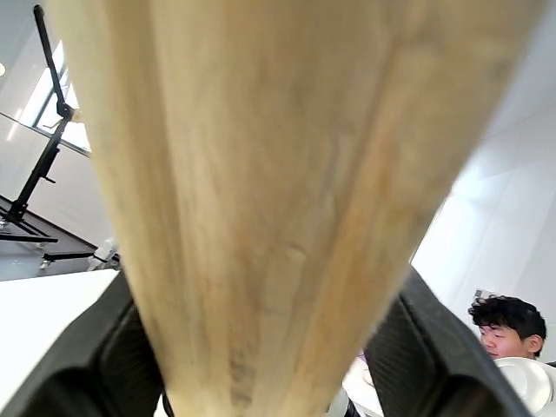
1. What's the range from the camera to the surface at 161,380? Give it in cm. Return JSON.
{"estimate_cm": 6.4}
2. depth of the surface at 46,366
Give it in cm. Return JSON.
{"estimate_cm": 5.4}
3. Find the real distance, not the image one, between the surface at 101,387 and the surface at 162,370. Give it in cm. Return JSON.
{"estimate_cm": 1.3}
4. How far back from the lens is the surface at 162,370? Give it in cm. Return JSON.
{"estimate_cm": 6.6}
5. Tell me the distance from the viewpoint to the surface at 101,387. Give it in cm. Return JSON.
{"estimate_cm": 5.6}
